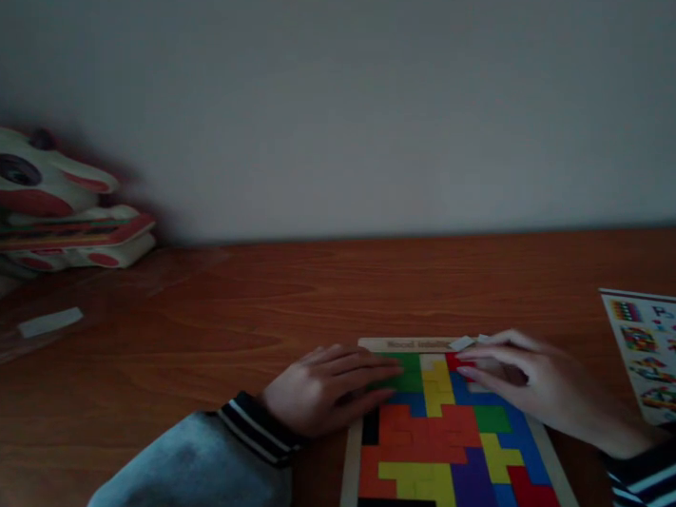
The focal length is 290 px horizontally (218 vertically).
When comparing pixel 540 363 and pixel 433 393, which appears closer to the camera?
pixel 540 363

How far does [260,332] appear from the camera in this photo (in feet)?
1.294

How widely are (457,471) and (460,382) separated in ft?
0.320

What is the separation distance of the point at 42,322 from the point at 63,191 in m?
0.286

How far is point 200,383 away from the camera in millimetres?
337

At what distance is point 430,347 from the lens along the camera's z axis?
12.94 inches

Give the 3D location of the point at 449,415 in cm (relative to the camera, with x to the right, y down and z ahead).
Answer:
(10.6, 20.3, 24.9)

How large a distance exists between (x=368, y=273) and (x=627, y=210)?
1.818ft

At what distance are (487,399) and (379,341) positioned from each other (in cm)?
13.8

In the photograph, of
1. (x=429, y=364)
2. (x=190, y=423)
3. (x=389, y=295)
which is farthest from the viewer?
(x=389, y=295)

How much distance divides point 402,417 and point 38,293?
2.334 feet

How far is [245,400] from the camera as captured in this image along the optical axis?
0.871 feet

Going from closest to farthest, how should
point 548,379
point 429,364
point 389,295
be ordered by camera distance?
1. point 548,379
2. point 429,364
3. point 389,295

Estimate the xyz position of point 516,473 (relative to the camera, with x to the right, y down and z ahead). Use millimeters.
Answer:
(144, 233, 198)

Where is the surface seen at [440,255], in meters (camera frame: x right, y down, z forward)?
(0.188, 0.005, 0.521)

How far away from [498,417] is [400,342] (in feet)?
0.447

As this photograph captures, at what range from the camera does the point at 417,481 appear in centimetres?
20.6

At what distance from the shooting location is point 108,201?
0.635m

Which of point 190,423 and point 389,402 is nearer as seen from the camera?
point 190,423

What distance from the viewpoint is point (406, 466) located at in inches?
8.48

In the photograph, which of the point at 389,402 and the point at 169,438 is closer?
the point at 169,438

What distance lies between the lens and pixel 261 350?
0.365 metres

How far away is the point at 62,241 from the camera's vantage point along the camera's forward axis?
582 millimetres
